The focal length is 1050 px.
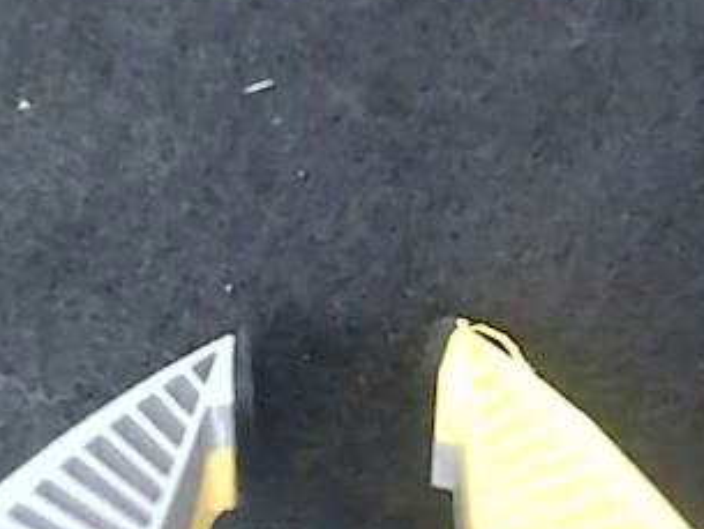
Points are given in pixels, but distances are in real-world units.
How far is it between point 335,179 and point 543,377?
0.034 meters

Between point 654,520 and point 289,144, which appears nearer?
point 654,520

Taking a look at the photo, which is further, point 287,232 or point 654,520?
point 287,232

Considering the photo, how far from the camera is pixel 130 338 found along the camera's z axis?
126 mm

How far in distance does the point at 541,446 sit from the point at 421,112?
0.039 metres

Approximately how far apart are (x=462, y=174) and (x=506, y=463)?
34mm

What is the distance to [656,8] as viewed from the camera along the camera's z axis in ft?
0.378

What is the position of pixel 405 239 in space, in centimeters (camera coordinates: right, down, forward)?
(0.6, -0.3, 12.2)

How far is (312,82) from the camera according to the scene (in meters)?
0.118

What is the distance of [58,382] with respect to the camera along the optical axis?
0.128 metres

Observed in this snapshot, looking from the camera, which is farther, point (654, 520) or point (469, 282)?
point (469, 282)

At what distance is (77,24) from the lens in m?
0.118

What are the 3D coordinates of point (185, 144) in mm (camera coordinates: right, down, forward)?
(-19, -14, 120)

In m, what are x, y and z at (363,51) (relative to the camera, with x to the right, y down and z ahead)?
(0.001, -0.024, 0.117)

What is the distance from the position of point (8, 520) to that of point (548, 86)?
7.2cm

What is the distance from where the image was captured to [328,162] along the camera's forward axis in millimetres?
120

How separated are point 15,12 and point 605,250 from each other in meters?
0.073

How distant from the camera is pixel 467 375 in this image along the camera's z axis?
0.386 ft

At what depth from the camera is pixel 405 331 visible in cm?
12.5

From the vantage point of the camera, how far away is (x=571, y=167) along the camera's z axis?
12.0 centimetres

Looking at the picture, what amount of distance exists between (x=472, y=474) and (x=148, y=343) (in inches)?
1.72
